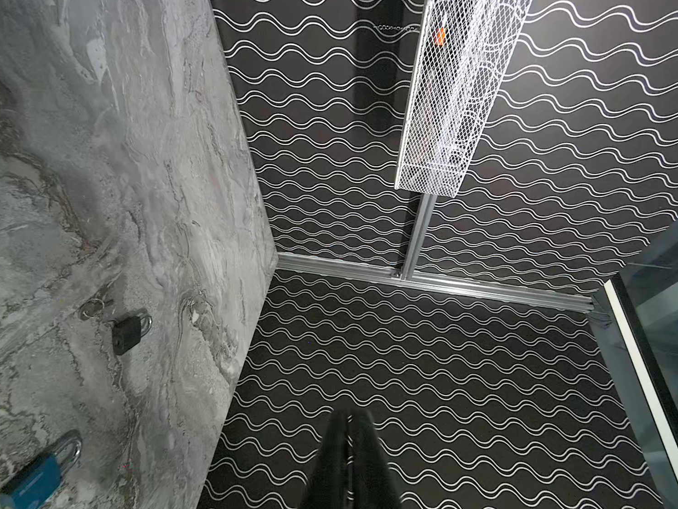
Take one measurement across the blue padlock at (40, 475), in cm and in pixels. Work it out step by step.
Real size ≈ 3.7 cm
Edge pixels: (28, 462), (56, 491)
Size in the image = √((56 − 28)² + (491 − 462)²) = 40 px
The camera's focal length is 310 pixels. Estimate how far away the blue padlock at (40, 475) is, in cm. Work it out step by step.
Depth = focal length × real size ÷ size in the image = 310 × 3.7 ÷ 40 = 28.7 cm
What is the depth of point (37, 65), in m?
0.236
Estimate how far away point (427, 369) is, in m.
0.775
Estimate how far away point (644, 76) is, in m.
0.482
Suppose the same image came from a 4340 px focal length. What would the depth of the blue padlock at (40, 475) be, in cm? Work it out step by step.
Depth = focal length × real size ÷ size in the image = 4340 × 3.7 ÷ 40 = 401.4 cm
